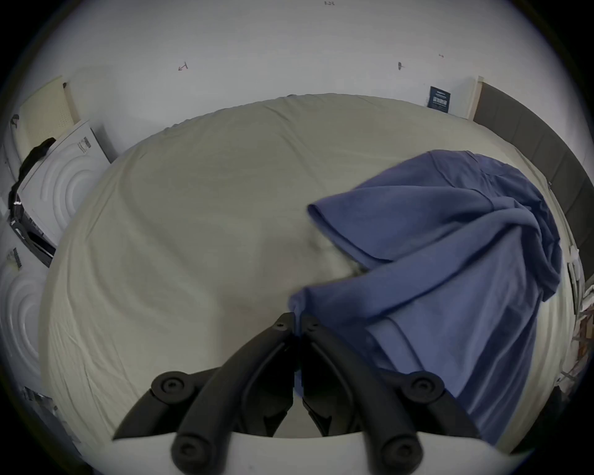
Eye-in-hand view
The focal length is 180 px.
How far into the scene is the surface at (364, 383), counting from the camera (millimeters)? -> That's 44 mm.
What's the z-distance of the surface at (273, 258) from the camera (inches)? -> Around 5.4 in.
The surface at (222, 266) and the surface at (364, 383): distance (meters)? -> I'd say 0.128 m.
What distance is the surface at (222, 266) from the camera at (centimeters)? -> 13.6 cm or so.
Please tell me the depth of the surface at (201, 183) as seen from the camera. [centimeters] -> It's 20.8 cm away.
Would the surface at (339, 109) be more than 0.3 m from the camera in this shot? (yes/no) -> Yes
